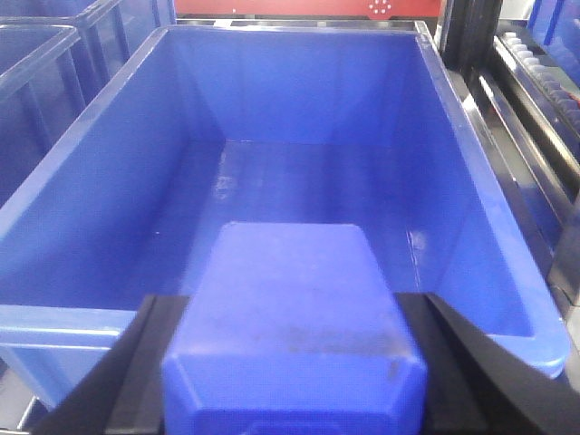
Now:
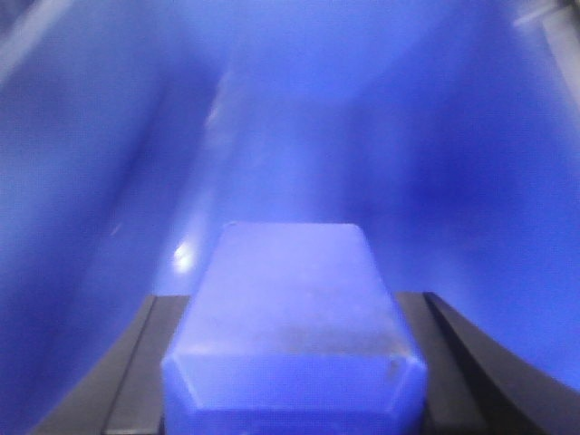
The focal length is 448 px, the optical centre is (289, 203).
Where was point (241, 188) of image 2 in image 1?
[245, 203]
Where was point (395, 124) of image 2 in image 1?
[359, 158]
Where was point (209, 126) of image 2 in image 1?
[220, 166]
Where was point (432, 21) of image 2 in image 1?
[374, 81]
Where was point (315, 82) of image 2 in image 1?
[297, 130]
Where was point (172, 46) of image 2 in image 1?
[191, 112]
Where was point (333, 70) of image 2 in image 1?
[308, 121]
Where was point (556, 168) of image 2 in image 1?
[443, 147]
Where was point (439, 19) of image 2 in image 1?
[379, 79]
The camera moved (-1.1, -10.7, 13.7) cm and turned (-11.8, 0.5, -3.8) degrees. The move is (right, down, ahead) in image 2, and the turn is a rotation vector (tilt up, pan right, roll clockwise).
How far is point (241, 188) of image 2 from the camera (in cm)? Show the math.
Match in image 1: (245, 203)
Lens distortion: small
Without the rotation = (245, 203) rotated by (11.8, -0.5, 3.8) degrees = (243, 106)
Shift in y = 106 - 188 = -82 px
Pixels from centre = 106 - 203 = -97 px
Depth = (focal length * move down - pixels from centre * move ahead) / shift = (448 * (-10.7) - (-97) * 13.7) / (-82) = (-4793.6 - (-1328.9)) / (-82) = -3464.7 / (-82) = 42.3 cm
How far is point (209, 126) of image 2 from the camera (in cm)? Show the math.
Match in image 1: (220, 166)
Lens distortion: small
Without the rotation = (220, 166) rotated by (11.8, -0.5, 3.8) degrees = (219, 65)
Shift in y = 65 - 126 = -61 px
Pixels from centre = 65 - 203 = -138 px
Depth = (focal length * move down - pixels from centre * move ahead) / shift = (448 * (-10.7) - (-138) * 13.7) / (-61) = (-4793.6 - (-1890.6)) / (-61) = -2903 / (-61) = 47.6 cm
